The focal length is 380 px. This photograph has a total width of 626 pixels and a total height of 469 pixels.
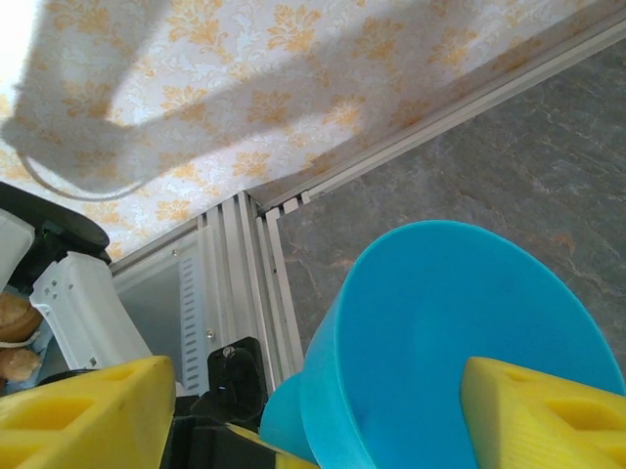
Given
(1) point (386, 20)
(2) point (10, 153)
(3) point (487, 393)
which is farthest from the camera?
(2) point (10, 153)

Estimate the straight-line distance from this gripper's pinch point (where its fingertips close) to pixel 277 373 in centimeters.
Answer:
34.2

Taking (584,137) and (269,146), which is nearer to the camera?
(584,137)

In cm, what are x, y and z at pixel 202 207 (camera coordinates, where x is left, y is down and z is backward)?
(17.0, -3.5, -57.0)

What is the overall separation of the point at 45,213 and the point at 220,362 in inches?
9.35

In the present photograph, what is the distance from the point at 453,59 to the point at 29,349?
0.754m

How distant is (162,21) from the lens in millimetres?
345

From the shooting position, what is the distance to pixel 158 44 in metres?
0.362

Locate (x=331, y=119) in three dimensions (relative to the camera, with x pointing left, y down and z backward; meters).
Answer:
(-0.018, -0.142, -0.486)

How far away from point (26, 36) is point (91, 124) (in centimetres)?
9.9

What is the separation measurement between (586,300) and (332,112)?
1.091ft

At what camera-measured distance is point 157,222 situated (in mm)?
575

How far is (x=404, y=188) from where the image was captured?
1.407 ft

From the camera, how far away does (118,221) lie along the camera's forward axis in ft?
1.815

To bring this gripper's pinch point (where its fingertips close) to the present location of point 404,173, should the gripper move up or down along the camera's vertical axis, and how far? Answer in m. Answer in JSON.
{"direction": "up", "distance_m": 0.101}

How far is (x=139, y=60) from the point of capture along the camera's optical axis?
37.0cm

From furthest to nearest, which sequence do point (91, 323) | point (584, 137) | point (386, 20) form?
point (386, 20)
point (584, 137)
point (91, 323)

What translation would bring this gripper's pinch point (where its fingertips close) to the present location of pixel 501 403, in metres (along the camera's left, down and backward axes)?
(-0.036, -0.002, 0.019)

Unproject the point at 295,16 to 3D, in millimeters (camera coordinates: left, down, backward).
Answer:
(21, -210, -370)

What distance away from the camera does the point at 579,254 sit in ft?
1.050

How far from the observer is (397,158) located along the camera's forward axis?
450 mm

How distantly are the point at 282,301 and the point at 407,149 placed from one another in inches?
9.27

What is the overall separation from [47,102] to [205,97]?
156 mm

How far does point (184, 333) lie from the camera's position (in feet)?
1.630

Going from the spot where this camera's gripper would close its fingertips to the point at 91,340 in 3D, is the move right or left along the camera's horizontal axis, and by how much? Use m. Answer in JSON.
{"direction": "left", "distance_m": 0.196}

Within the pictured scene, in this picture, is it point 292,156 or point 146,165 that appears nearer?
point 146,165
